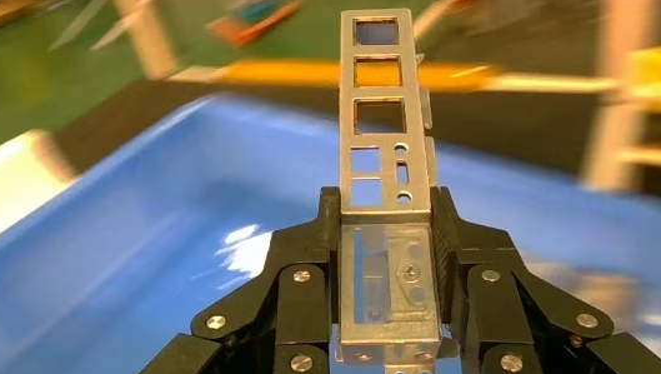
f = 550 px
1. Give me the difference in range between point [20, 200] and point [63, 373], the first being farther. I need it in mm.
roughly 144 millimeters
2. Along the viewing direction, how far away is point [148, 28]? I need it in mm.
roughly 813 millimeters
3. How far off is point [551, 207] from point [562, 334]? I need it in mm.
roughly 251 millimeters
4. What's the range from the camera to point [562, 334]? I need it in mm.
roughly 103 millimeters
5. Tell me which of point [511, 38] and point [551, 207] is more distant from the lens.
point [511, 38]
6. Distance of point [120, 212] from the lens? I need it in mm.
roughly 406 millimeters
